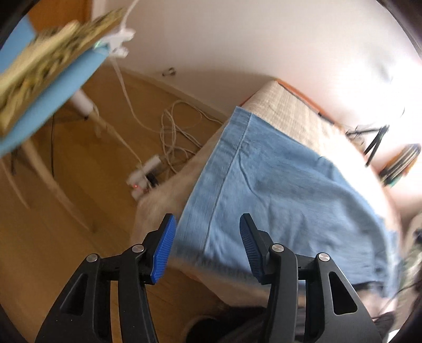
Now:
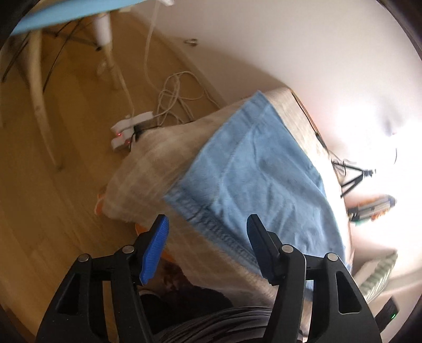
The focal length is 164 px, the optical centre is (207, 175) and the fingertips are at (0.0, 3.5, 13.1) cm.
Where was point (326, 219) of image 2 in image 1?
[349, 206]
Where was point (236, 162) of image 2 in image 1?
[225, 199]
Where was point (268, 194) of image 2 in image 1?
[269, 216]
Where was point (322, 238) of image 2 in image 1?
[349, 227]
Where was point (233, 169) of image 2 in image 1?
[223, 208]
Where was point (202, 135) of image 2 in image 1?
[188, 184]
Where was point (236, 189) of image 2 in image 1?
[229, 225]
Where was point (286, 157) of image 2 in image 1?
[284, 164]
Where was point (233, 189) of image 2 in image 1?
[227, 227]
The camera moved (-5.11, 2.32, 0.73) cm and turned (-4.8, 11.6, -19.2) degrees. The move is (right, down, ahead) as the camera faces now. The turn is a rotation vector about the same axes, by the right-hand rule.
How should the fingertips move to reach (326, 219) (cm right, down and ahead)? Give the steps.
Match in image 1: (349, 206)
Lens distortion: large, but it mostly cancels out here
Without the rotation = (349, 206) rotated by (4.8, -11.6, 19.2) degrees = (285, 222)
Disparity in x = 285 - 326 = -41 px
Pixels from centre = 285 - 207 = 78 px
Depth = (focal length * move right - pixels from centre * move ahead) / disparity = (164 * (-5.11) - 78 * 0.73) / (-41) = (-838.04 - 56.94) / (-41) = -894.98 / (-41) = 21.8 cm
Right of the camera ~ 20.5 cm
Down from the camera ~ 7.6 cm
From the fingertips = (right, down, depth) - fingertips = (20.5, 7.6, 21.8) - (0.0, 3.5, 13.1) = (20.5, 4.1, 8.7) cm
Between the fingers? no
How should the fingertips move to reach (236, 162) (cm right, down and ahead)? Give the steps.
Match in image 1: (225, 199)
Lens distortion: small
Without the rotation = (225, 199) rotated by (4.8, -11.6, 19.2) degrees = (186, 184)
Disparity in x = 186 - 236 = -50 px
Pixels from centre = 186 - 207 = -21 px
Depth = (focal length * move right - pixels from centre * move ahead) / disparity = (164 * (-5.11) - (-21) * 0.73) / (-50) = (-838.04 - (-15.33)) / (-50) = -822.71 / (-50) = 16.5 cm
Right of the camera = (x - centre x) * depth / focal length = (236 - 207) * 16.5 / 164 = 2.9 cm
Down from the camera = (y - centre y) * depth / focal length = (162 - 175) * 16.5 / 164 = -1.3 cm
From the fingertips = (right, down, depth) - fingertips = (2.9, -1.3, 16.5) - (0.0, 3.5, 13.1) = (2.9, -4.8, 3.4) cm
Between the fingers? no
